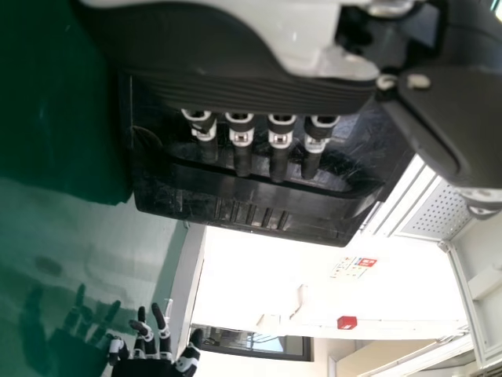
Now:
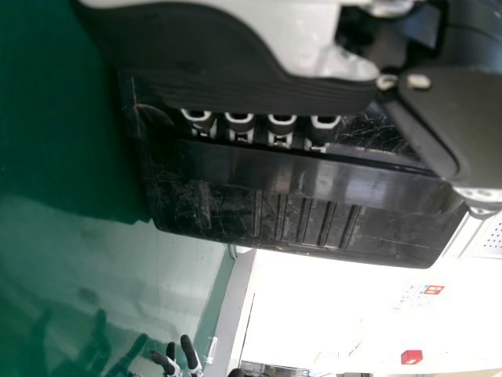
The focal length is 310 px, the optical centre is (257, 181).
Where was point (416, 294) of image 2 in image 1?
[351, 265]
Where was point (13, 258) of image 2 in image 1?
[50, 244]
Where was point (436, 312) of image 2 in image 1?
[369, 283]
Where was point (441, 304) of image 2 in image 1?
[373, 275]
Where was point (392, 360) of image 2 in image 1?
[329, 325]
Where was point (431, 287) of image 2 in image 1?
[364, 259]
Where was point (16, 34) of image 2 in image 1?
[53, 86]
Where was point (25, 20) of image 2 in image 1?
[58, 74]
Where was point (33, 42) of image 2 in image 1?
[63, 89]
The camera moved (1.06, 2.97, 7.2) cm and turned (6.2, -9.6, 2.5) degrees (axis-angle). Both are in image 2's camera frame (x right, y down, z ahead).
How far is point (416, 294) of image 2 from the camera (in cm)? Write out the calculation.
In image 1: (351, 265)
Lens distortion: too large to triangulate
Depth by eye ≈ 80.3 cm
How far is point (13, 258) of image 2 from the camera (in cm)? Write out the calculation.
In image 1: (50, 244)
Lens distortion: too large to triangulate
Depth by eye ≈ 11.2 cm
